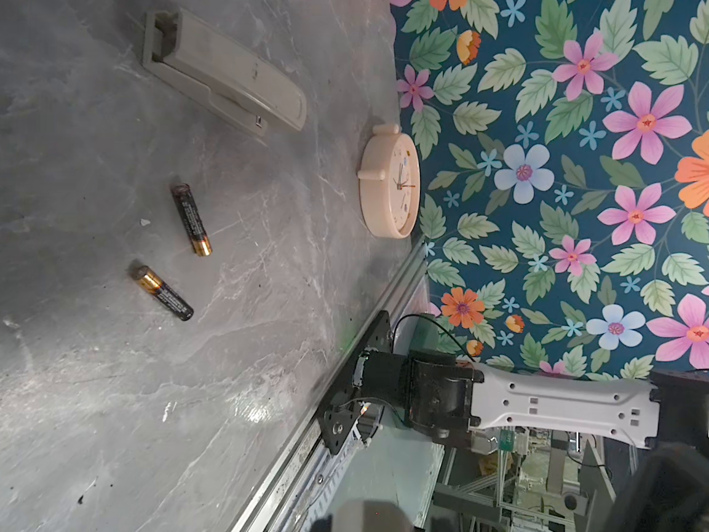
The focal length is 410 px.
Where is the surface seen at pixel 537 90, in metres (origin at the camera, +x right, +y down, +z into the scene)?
(0.260, -0.230, 0.587)

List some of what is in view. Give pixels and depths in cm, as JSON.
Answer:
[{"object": "batteries", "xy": [192, 219], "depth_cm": 27.9}, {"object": "cream block", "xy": [222, 69], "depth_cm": 25.8}]

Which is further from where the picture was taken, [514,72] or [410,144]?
[514,72]

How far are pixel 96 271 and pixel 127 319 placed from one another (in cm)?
3.1

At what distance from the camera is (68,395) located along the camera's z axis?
0.717 ft

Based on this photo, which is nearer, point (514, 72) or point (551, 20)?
point (551, 20)

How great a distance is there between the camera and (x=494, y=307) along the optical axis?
2.495 feet

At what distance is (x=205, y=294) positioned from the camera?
299mm

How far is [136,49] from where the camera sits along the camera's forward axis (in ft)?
0.820

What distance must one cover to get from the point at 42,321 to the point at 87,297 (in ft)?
0.075

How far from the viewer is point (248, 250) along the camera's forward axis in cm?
33.7

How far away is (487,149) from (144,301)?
0.550 m

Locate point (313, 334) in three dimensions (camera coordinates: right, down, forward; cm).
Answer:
(-4.3, 6.8, 43.1)

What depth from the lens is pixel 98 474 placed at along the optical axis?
0.762 ft

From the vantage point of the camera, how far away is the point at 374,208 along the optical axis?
51.6cm

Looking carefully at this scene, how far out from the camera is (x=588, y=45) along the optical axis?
21.29 inches

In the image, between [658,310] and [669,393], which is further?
[658,310]

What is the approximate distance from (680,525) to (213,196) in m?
0.296
